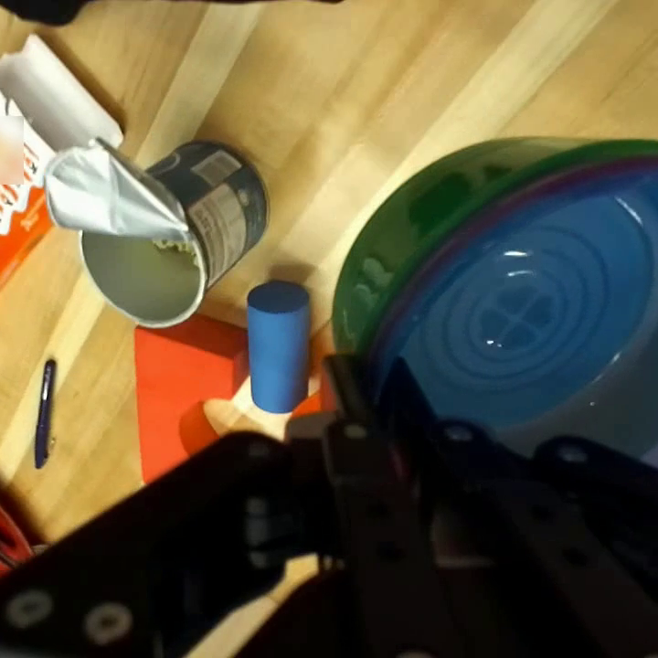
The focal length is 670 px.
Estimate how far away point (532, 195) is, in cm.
14.2
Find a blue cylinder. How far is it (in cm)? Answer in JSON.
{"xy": [279, 298], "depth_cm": 40.6}
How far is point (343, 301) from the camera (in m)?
0.19
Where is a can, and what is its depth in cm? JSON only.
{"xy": [153, 275], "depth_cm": 38.2}
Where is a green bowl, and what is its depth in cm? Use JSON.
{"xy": [473, 176], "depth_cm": 16.0}
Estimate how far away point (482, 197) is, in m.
0.15
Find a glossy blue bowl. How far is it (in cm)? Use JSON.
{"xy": [611, 316], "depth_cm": 20.8}
